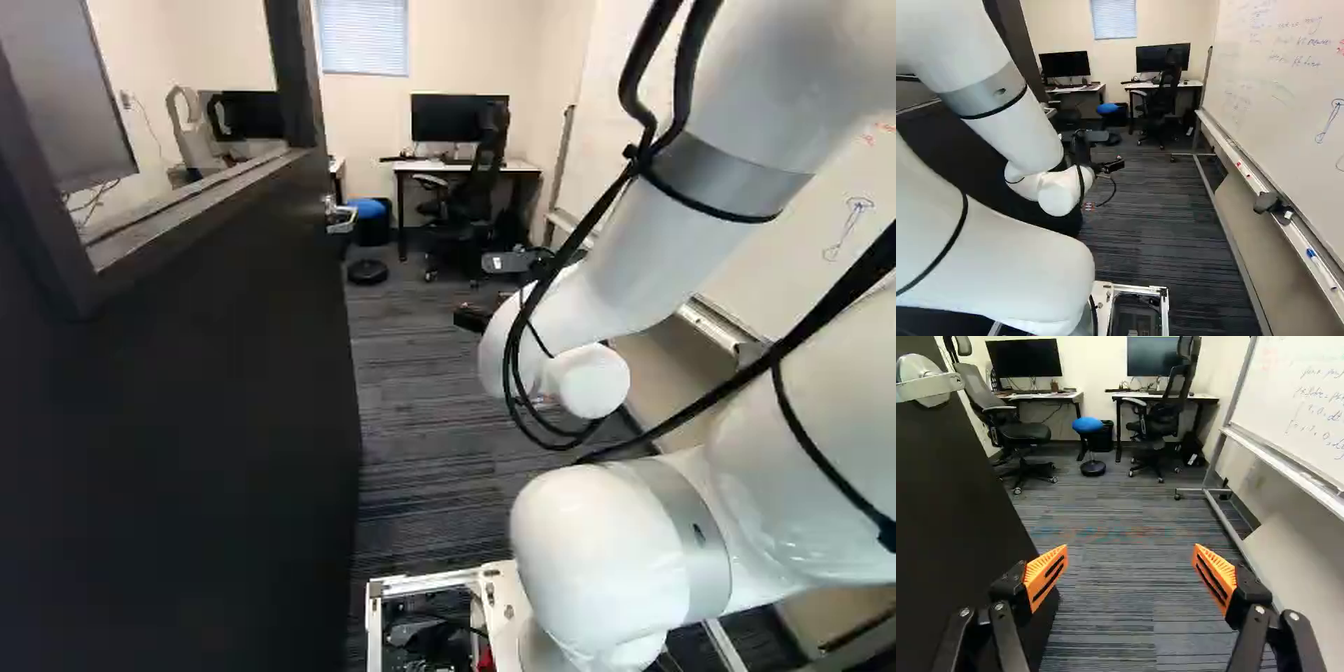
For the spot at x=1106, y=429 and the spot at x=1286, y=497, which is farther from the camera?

the spot at x=1106, y=429

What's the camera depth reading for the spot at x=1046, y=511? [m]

~1.55 m

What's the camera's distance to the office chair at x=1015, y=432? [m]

~1.57 m

